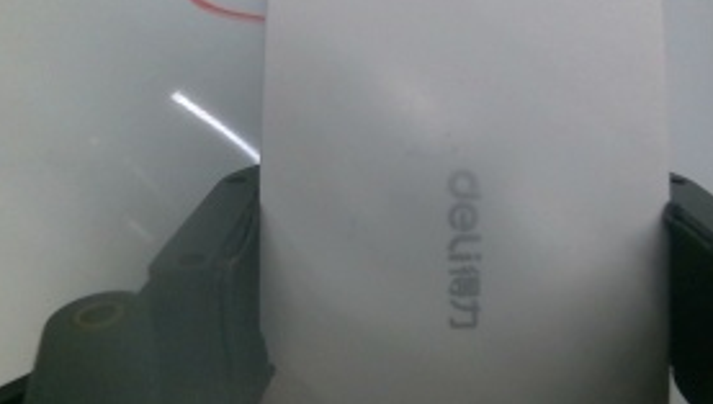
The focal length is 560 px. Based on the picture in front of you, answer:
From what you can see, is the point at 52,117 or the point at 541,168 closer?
the point at 541,168

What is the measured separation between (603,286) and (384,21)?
5.1 centimetres

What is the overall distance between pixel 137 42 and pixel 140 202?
3.4 centimetres

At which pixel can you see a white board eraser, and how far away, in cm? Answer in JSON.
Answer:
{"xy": [464, 117], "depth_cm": 8.1}

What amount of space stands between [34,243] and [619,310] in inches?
4.47

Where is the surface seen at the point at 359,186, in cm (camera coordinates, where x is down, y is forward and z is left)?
(-0.2, 8.3, -0.1)

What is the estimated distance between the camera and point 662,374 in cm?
8.2

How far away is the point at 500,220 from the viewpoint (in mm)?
81

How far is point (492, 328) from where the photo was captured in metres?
0.082

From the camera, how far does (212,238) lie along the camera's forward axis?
78mm

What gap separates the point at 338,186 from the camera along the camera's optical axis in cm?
8.3

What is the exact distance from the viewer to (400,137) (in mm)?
82

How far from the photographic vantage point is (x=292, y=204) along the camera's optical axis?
0.275 ft

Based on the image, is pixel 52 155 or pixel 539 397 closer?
pixel 539 397

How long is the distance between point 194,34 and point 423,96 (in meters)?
0.060

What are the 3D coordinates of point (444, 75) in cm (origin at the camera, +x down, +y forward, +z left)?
(-1.9, 8.1, -1.3)

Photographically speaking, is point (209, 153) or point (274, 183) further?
point (209, 153)

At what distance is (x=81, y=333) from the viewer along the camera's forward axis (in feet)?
0.211
